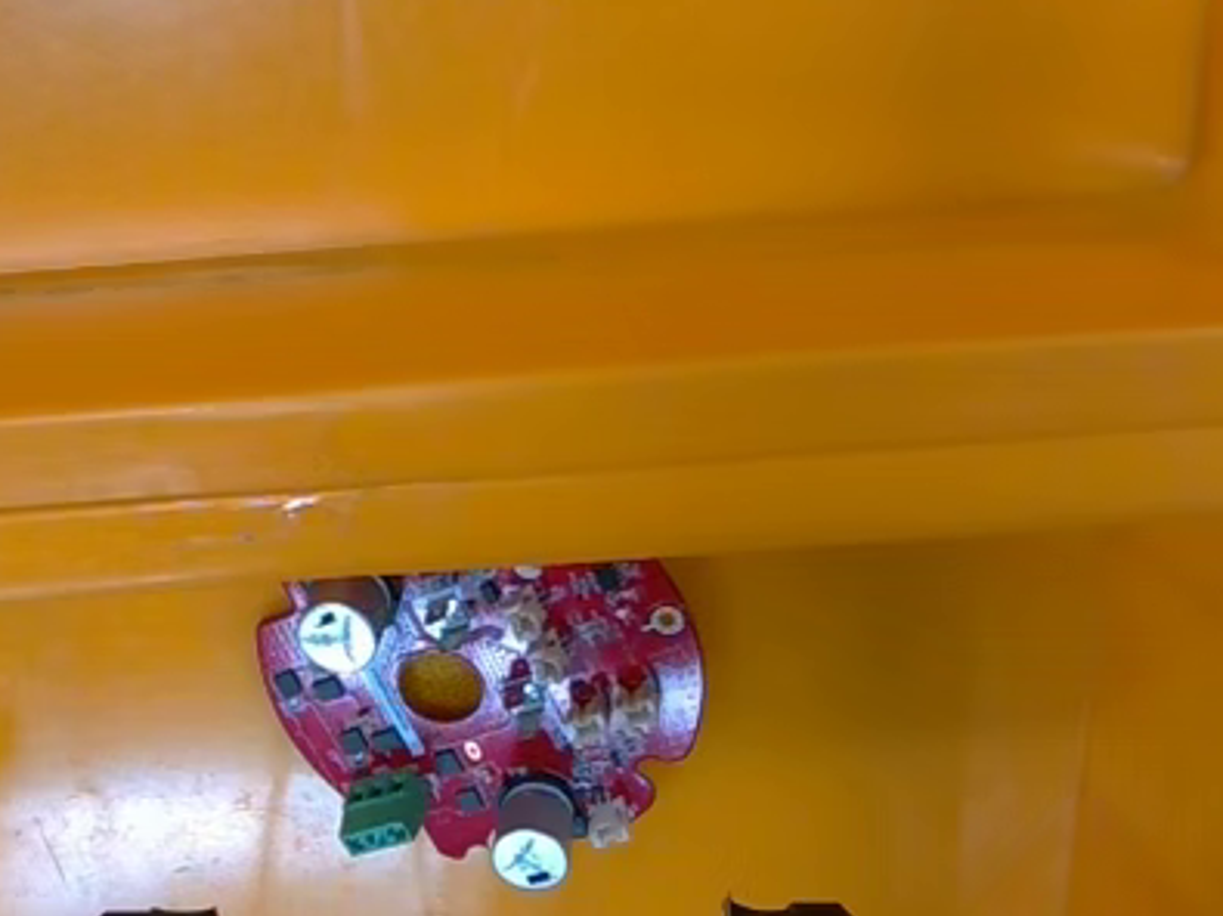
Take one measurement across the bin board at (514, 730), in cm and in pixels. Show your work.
True size: about 8.7 cm
Opposite edges: (295, 744), (703, 719)
Size in the image = sqrt((703 - 295)^2 + (744 - 719)^2) = 409 px
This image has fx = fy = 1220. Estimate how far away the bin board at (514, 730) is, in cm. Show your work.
Distance from the camera = focal length * true size / size in the image = 1220 * 8.7 / 409 = 26.0 cm
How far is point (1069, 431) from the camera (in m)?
0.173
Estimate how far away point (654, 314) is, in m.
0.189
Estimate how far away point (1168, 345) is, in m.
0.169
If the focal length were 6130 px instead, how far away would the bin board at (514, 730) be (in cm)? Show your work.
Distance from the camera = focal length * true size / size in the image = 6130 * 8.7 / 409 = 130.4 cm
